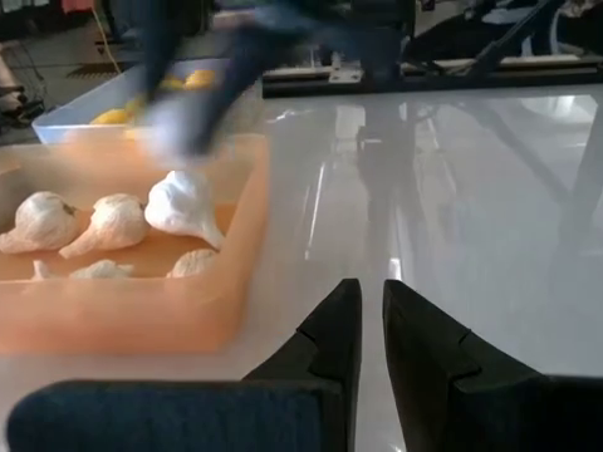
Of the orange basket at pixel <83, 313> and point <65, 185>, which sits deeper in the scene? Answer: point <65, 185>
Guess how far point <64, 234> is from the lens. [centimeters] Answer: 34.8
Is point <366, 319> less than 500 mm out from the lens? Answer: Yes.
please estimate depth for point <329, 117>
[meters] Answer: 0.549
